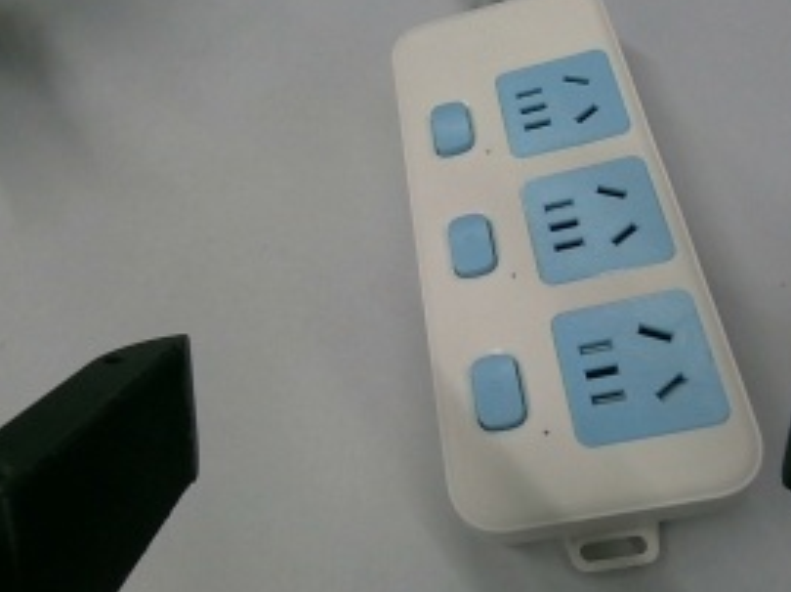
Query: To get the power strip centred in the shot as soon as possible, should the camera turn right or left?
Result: right
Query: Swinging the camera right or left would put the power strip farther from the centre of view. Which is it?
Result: left
